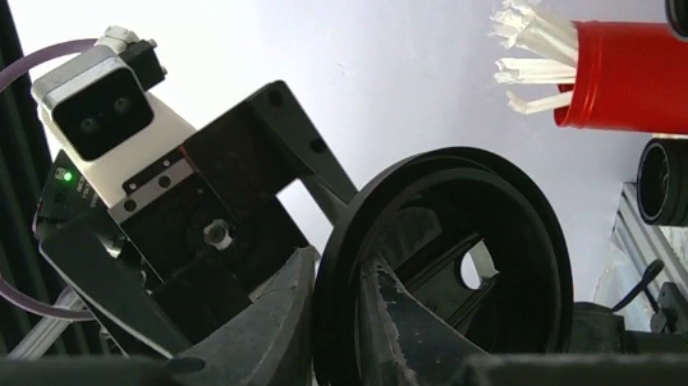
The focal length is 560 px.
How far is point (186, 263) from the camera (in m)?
0.278
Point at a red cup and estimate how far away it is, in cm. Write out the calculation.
Location: (657, 84)
Edge pixels: (655, 132), (663, 23)
Size in pixels = √((663 − 655)² + (132 − 23)²) = 109 px
Real size ≈ 10.1 cm
Distance = focal length × real size / size in pixels = 560 × 10.1 / 109 = 51.9 cm
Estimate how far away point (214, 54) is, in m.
0.783
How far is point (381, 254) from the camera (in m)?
0.140
